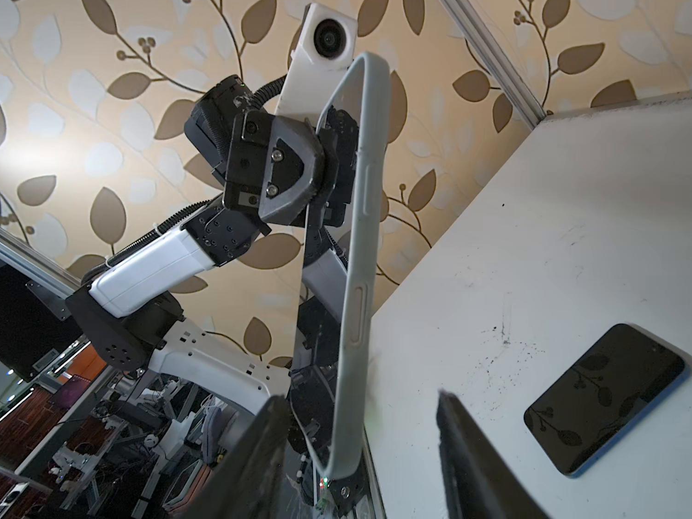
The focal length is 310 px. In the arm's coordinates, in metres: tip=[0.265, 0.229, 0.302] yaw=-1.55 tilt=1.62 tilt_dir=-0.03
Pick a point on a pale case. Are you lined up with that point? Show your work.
Pale case: at (360, 253)
Where the gripper would land if lowered straight down: (359, 413)
Offset right in the picture ≈ 0.028 m
Offset up in the picture ≈ 0.026 m
Picture right, in the arm's axes = (cos(yaw), sin(yaw)) = (cos(-1.55), sin(-1.55)) = (0.021, -1.000)
Picture up, in the arm's axes = (-sin(yaw), cos(yaw)) = (1.000, 0.021)
Move = offset right * picture right + offset up * picture up = 0.028 * (0.021, -1.000) + 0.026 * (1.000, 0.021) = (0.027, -0.027) m
Target = tip + move = (0.265, 0.229) + (0.027, -0.027) = (0.292, 0.202) m
Distance to move = sqrt(0.027^2 + (-0.027)^2) = 0.038 m
Lined up (within 0.02 m)? 0.038 >= 0.02, so no
